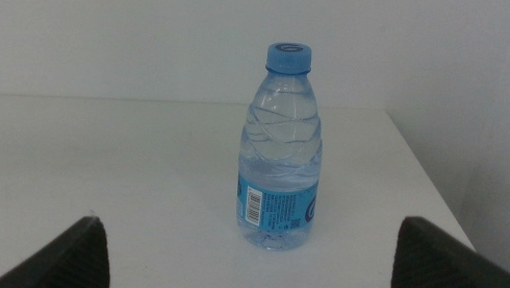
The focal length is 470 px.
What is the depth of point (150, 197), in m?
0.445
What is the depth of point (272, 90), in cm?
34.4
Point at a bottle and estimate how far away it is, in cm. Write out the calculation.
Position in the image: (281, 152)
Endpoints: (276, 250), (285, 43)
Span in the image = sqrt((285 - 276)**2 + (250 - 43)**2) = 207 px
Physical span ~ 16.4 cm
Distance from the camera = focal length * physical span / span in the image = 470 * 16.4 / 207 = 37.2 cm
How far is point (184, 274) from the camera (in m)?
0.355
